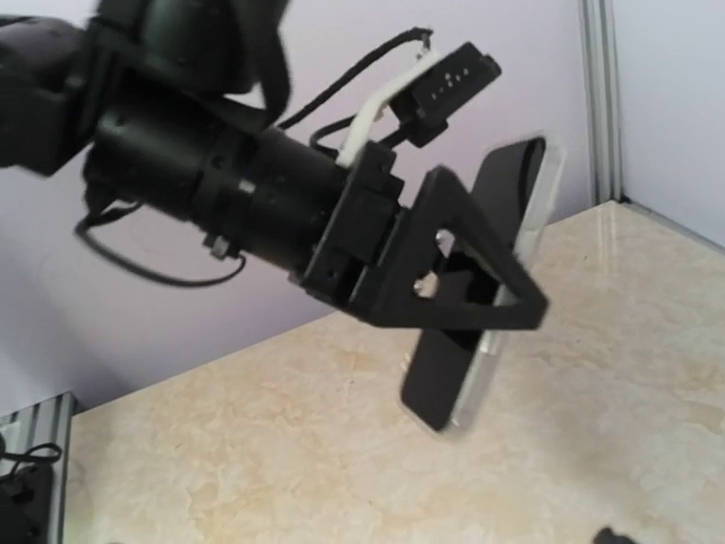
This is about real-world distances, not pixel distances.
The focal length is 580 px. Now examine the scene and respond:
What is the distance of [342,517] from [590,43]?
0.598m

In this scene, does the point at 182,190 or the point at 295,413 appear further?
the point at 295,413

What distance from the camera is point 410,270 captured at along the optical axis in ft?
0.722

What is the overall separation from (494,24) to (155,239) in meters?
0.442

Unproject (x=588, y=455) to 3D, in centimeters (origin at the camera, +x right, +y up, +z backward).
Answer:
(17.1, -13.5, -39.9)

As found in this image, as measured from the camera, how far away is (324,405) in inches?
20.26

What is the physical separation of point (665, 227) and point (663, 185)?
68 mm

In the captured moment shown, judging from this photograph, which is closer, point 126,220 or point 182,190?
point 182,190

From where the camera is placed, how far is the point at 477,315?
23.8cm

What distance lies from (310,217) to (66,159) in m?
0.105

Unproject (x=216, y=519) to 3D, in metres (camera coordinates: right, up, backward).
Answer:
(-0.110, -0.194, -0.427)

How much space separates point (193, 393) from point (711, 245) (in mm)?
601

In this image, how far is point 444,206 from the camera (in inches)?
8.73

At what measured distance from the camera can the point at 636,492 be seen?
361 mm

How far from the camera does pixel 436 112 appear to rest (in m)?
0.255

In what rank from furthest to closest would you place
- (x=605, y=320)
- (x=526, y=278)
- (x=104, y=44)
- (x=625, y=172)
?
1. (x=625, y=172)
2. (x=605, y=320)
3. (x=526, y=278)
4. (x=104, y=44)

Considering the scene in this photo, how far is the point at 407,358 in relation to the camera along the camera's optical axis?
1.786 feet

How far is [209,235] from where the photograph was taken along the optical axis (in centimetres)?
24.4

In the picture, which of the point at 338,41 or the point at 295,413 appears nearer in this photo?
the point at 295,413

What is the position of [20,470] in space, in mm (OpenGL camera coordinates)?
(-330, -194, -503)

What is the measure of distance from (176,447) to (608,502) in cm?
37.0

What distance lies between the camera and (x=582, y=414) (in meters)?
0.434

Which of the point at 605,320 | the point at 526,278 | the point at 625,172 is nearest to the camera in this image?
the point at 526,278
